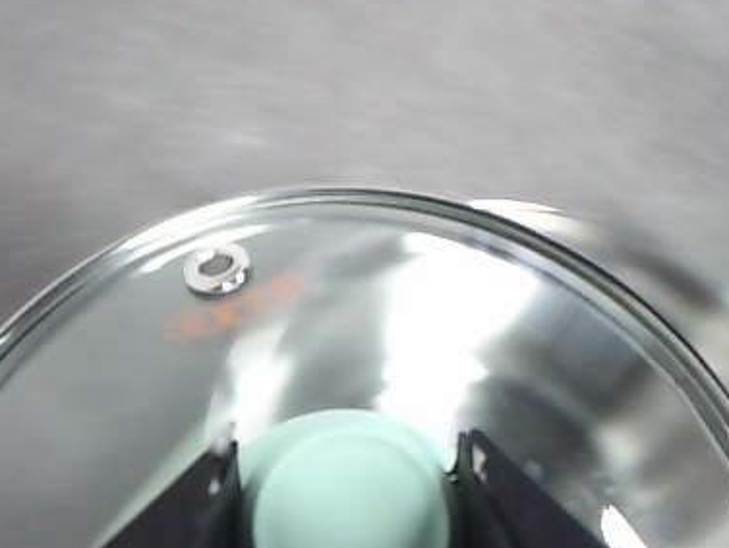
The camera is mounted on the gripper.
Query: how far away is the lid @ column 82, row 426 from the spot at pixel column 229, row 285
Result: 1.5 inches
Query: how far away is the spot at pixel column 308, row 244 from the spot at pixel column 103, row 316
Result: 1.7 inches
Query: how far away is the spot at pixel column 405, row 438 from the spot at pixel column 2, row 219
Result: 13.2 inches
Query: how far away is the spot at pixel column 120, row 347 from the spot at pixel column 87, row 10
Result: 13.5 inches
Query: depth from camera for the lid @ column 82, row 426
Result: 6.4 inches
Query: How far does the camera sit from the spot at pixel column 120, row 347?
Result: 6.6 inches
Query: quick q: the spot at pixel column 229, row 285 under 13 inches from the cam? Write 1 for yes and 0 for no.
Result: 1
